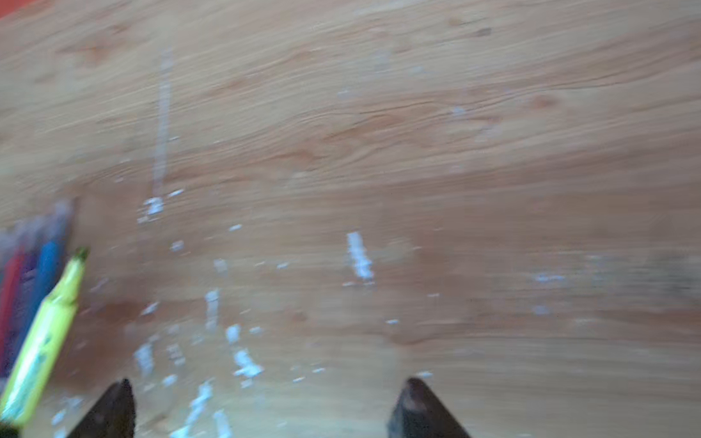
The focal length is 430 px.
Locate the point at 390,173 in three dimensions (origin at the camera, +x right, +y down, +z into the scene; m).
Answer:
(0.023, -0.028, 0.279)

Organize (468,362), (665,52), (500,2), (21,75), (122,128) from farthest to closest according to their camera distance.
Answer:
(21,75), (122,128), (500,2), (665,52), (468,362)

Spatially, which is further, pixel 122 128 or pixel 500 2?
pixel 122 128

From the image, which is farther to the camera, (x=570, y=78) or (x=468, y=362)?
(x=570, y=78)

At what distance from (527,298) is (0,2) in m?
0.815

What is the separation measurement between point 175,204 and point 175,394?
0.127m

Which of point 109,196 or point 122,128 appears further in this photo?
point 122,128

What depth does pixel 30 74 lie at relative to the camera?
0.470 meters

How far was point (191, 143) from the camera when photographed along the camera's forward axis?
339 mm

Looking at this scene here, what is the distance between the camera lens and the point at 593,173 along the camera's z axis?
24.6 centimetres

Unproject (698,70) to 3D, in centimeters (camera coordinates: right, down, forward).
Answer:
(17.2, -7.3, 24.9)

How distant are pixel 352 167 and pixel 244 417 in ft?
0.506

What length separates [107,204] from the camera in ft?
1.133

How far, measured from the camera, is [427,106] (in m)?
0.286

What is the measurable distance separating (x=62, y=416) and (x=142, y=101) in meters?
0.254

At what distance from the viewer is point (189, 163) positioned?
333mm

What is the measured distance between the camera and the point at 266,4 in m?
0.371

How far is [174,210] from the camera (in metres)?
0.320

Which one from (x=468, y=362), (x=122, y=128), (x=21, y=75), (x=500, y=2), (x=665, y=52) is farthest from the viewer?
(x=21, y=75)

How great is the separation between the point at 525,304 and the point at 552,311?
1.1 centimetres

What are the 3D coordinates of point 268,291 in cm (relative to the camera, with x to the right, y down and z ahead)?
(-5.4, 4.2, 27.4)

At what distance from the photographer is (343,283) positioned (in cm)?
26.3

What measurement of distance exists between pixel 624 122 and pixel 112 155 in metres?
0.378
